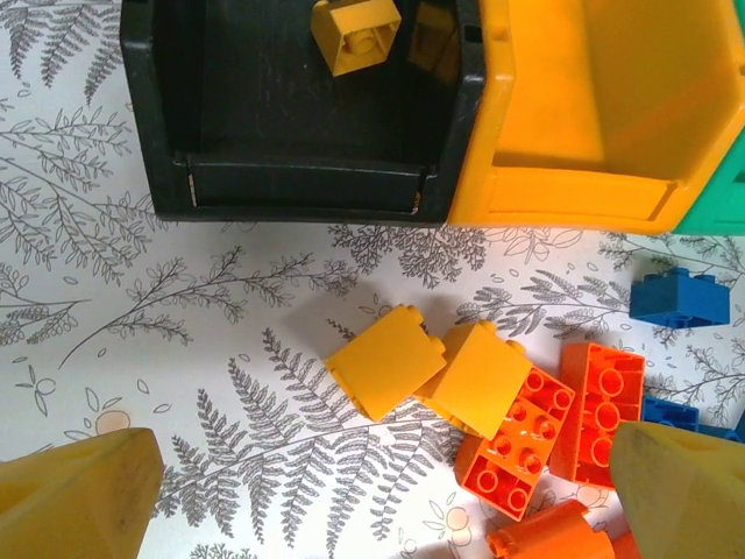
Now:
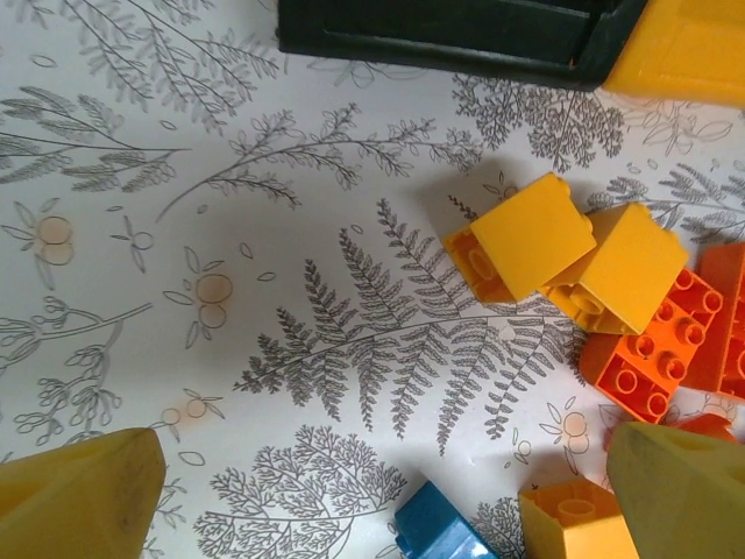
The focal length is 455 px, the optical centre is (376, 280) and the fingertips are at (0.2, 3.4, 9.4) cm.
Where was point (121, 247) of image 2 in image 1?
[25, 394]
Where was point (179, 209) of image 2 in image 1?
[80, 354]
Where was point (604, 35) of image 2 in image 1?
[434, 190]
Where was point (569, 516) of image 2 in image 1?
out of view
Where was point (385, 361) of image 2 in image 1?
[274, 476]
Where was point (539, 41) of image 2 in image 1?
[381, 197]
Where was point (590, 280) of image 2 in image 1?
[442, 395]
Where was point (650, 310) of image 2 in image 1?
[498, 416]
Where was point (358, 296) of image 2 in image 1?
[247, 418]
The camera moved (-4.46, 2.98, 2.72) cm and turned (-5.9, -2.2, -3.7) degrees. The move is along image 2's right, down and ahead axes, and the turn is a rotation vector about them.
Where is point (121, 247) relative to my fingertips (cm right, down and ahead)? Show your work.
Same point in image 1: (25, 394)
Lens distortion: small
Corrected for the turn = (25, 394) rotated by (5.9, 2.2, 3.7) degrees = (53, 322)
Disparity in y = 322 - 247 = 75 px
Pixels from centre = 322 - 280 = 42 px
Depth = (focal length * move down - pixels from centre * move ahead) / disparity = (455 * 2.98 - 42 * 2.72) / 75 = (1355.9 - 114.24) / 75 = 1241.66 / 75 = 16.6 cm
Right of the camera = (x - centre x) * depth / focal length = (121 - 376) * 16.6 / 455 = -9.3 cm
Down from the camera = (y - centre y) * depth / focal length = (247 - 280) * 16.6 / 455 = -1.2 cm
Offset = (right, down, depth) - fingertips = (-9.3, -1.2, 16.6) - (0.2, 3.4, 9.4) = (-9.5, -4.6, 7.2) cm
Between the fingers? no
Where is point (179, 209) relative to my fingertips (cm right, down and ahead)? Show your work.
Same point in image 1: (80, 354)
Lens distortion: small
Corrected for the turn = (80, 354) rotated by (5.9, 2.2, 3.7) degrees = (104, 287)
Disparity in y = 287 - 209 = 78 px
Pixels from centre = 287 - 280 = 7 px
Depth = (focal length * move down - pixels from centre * move ahead) / disparity = (455 * 2.98 - 7 * 2.72) / 78 = (1355.9 - 19.04) / 78 = 1336.86 / 78 = 17.1 cm
Right of the camera = (x - centre x) * depth / focal length = (179 - 376) * 17.1 / 455 = -7.4 cm
Down from the camera = (y - centre y) * depth / focal length = (209 - 280) * 17.1 / 455 = -2.7 cm
Offset = (right, down, depth) - fingertips = (-7.4, -2.7, 17.1) - (0.2, 3.4, 9.4) = (-7.6, -6.1, 7.7) cm
Between the fingers? no
